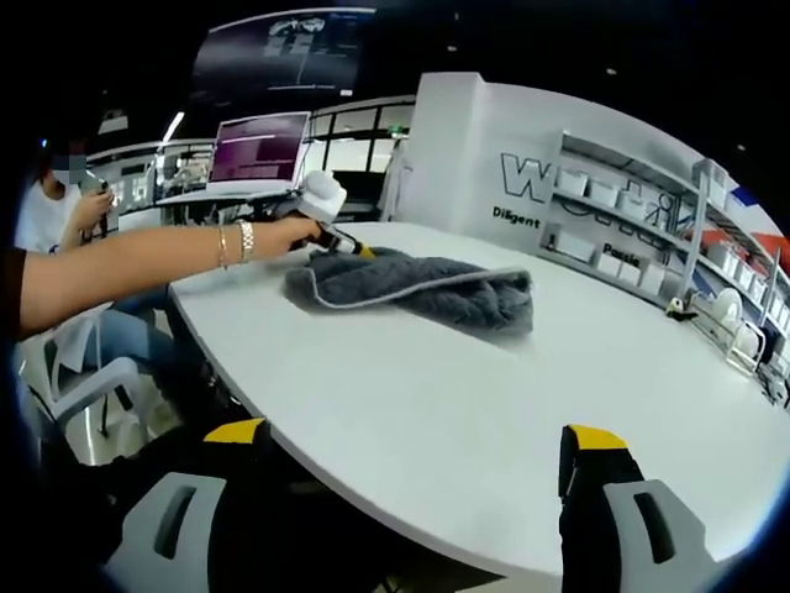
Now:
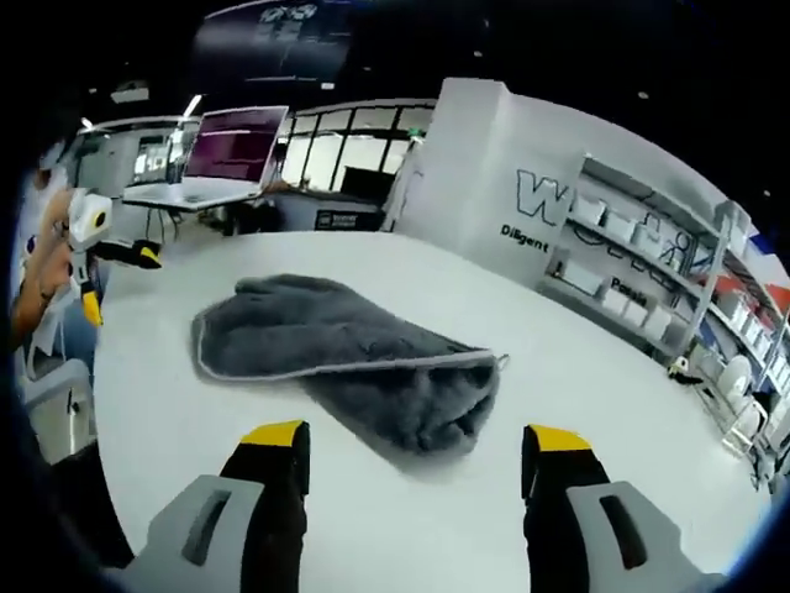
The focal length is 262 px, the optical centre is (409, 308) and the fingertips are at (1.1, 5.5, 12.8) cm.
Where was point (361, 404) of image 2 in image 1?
[450, 305]
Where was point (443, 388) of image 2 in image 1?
[501, 291]
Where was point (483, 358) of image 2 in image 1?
[521, 272]
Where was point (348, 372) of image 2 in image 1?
[438, 286]
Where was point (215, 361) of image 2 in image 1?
[327, 297]
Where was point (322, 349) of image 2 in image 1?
[413, 274]
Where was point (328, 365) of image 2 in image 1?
[424, 283]
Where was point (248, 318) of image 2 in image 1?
[334, 270]
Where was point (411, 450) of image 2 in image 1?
[492, 328]
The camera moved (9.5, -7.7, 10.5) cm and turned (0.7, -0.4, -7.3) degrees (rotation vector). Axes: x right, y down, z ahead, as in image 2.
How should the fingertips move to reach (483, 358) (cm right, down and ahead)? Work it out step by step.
Same point in image 1: (521, 272)
Lens distortion: too large to triangulate
Depth by eye ~ 24.7 cm
Right of the camera ~ 7.3 cm
Down from the camera ~ 4.9 cm
From the fingertips = (right, down, depth) - fingertips = (7.3, 4.9, 24.7) - (1.1, 5.5, 12.8) = (6.2, -0.6, 11.9) cm
Between the fingers? no
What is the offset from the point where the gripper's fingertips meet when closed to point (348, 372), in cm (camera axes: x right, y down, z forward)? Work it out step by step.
Same point in image 1: (438, 286)
Lens distortion: small
With the camera's turn undone = (438, 286) rotated by (-0.7, 0.4, 7.3) degrees = (442, 293)
Disparity in x = 442 - 348 = 94 px
Pixels from centre = 442 - 409 = 33 px
Depth = (focal length * move right - pixels from centre * move ahead) / disparity = (262 * 9.5 - 33 * 10.5) / 94 = (2489 - 346.5) / 94 = 2142.5 / 94 = 22.8 cm
Right of the camera ~ -5.5 cm
Down from the camera ~ 5.8 cm
From the fingertips = (right, down, depth) - fingertips = (-5.5, 5.8, 22.8) - (1.1, 5.5, 12.8) = (-6.6, 0.3, 10.0) cm
Between the fingers? no
